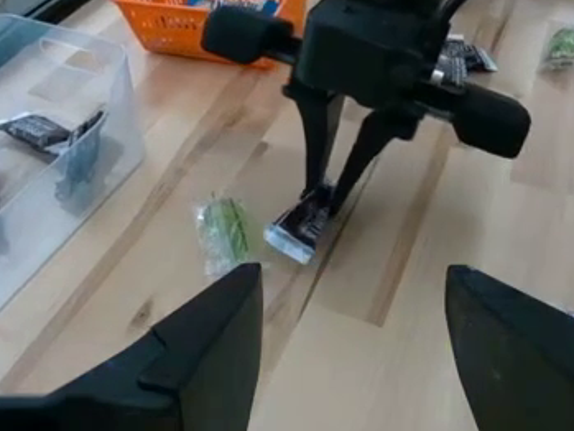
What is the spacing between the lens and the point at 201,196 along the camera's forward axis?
36.1 cm

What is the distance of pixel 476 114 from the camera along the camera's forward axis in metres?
0.272

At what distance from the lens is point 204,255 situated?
0.327 meters

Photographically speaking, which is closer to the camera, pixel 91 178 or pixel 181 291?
pixel 181 291

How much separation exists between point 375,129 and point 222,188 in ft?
0.396

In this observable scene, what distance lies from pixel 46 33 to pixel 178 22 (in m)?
0.104

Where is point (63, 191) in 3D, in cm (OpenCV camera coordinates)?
(-13.8, -1.5, 33.3)

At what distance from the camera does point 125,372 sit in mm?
65

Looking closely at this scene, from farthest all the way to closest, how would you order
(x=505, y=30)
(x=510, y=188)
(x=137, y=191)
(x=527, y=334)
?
(x=505, y=30) > (x=137, y=191) > (x=510, y=188) > (x=527, y=334)

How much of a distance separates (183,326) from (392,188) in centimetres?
28.9

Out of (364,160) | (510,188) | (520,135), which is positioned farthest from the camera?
(510,188)

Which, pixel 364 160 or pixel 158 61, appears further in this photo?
pixel 158 61

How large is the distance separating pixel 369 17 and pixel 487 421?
19.6cm

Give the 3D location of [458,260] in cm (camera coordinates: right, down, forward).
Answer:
(10.1, 2.7, 31.1)

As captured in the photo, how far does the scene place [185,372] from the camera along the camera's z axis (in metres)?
0.064

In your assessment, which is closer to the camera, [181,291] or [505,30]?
[181,291]

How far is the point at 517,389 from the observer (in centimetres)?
7.7

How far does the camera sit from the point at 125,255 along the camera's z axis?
0.333 metres

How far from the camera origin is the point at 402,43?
227 millimetres

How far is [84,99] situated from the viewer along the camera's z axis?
0.443m

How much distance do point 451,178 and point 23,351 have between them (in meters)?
0.278

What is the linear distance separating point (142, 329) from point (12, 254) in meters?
0.088

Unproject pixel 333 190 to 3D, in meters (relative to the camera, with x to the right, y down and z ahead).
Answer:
(0.029, -0.016, 0.333)
